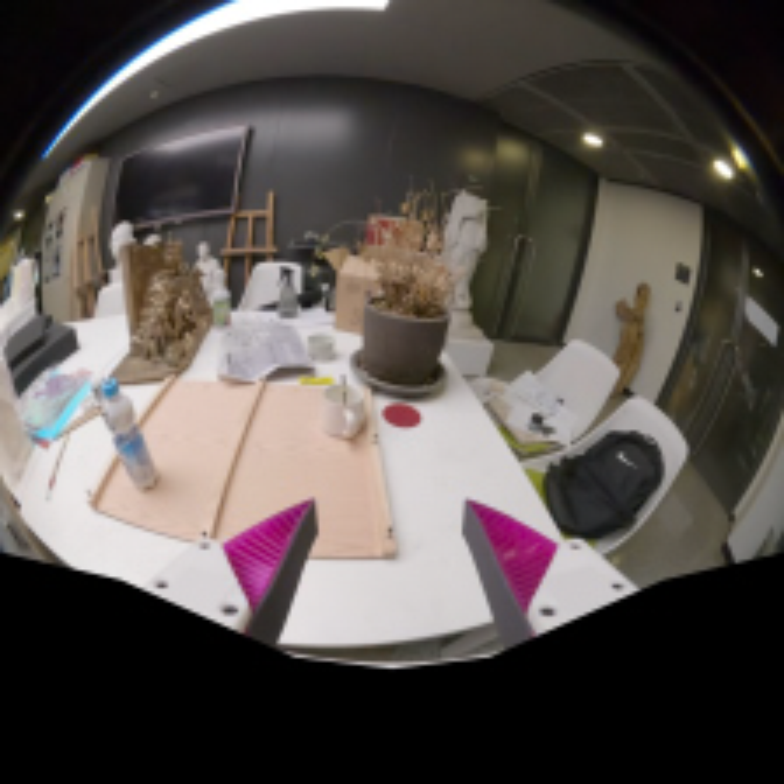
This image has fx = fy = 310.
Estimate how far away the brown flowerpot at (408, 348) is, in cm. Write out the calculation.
Actual size ≈ 19.4 cm
Edge pixels: (364, 342), (440, 353)
Size in the image = √((440 - 364)² + (353 - 342)²) = 77 px
Depth = focal length · actual size / size in the image = 310 · 19.4 / 77 = 78.1 cm
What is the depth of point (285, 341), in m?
0.933
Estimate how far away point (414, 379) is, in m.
0.791
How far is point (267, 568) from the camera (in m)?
0.088
